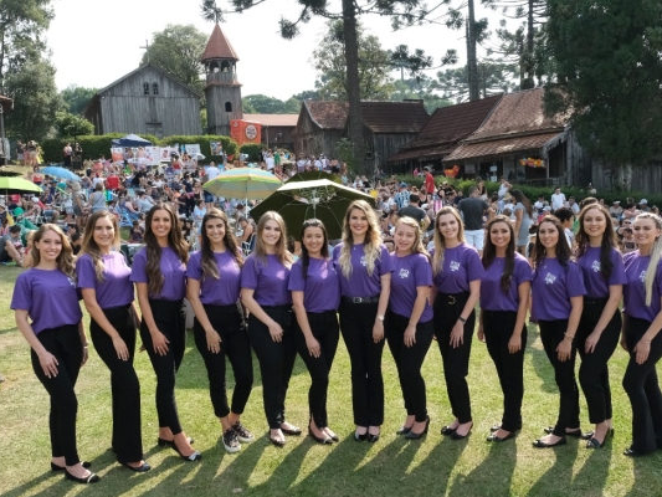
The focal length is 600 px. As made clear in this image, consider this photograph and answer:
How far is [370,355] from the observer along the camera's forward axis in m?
4.57

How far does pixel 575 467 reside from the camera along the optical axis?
422cm

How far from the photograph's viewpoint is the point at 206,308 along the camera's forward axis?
14.5 ft

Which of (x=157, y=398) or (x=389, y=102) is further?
(x=389, y=102)

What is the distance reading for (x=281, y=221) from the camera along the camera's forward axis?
14.7 feet

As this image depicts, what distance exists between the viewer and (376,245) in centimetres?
452

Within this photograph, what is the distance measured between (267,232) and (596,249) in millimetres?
2394

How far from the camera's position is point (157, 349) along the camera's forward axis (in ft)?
14.0

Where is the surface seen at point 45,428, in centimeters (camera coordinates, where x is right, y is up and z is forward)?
(-244, -153, 516)

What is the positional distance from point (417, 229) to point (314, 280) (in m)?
0.87

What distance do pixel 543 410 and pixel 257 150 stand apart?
109 feet

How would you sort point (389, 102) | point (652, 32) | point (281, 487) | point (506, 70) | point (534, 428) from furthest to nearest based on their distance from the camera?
1. point (506, 70)
2. point (389, 102)
3. point (652, 32)
4. point (534, 428)
5. point (281, 487)

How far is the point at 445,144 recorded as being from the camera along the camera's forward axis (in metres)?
32.0

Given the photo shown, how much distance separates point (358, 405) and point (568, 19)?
19.8m

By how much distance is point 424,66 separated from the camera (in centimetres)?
2908

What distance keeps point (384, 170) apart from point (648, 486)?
32.7 meters

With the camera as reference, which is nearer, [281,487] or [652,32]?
[281,487]

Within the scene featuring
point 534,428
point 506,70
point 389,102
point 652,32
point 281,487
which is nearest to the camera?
point 281,487

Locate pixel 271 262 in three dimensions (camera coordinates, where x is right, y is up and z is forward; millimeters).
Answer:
(-438, -105, 4438)

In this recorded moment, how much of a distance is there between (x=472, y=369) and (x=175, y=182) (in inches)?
698

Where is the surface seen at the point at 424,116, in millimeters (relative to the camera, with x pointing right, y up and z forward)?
(5821, 8266, 37678)

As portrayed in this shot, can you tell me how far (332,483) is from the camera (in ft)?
13.5

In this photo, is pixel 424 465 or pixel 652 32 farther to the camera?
pixel 652 32
